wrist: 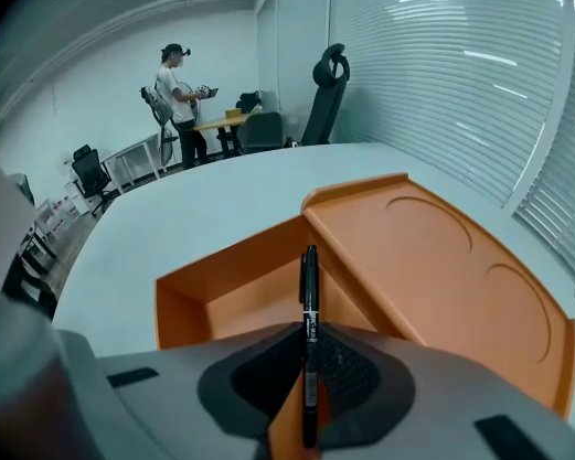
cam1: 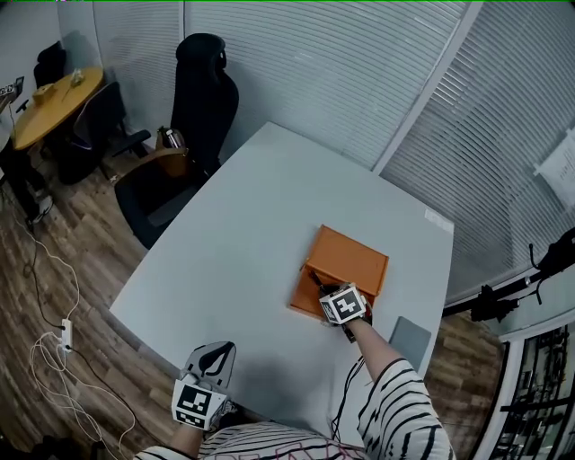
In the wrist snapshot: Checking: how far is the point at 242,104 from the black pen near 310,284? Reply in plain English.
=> About 3388 mm, straight-line.
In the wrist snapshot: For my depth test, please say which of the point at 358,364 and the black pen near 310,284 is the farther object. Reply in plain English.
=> The black pen near 310,284 is the farther one.
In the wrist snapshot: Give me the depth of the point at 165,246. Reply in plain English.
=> 226 mm.
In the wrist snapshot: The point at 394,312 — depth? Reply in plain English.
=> The point at 394,312 sits about 70 mm away.
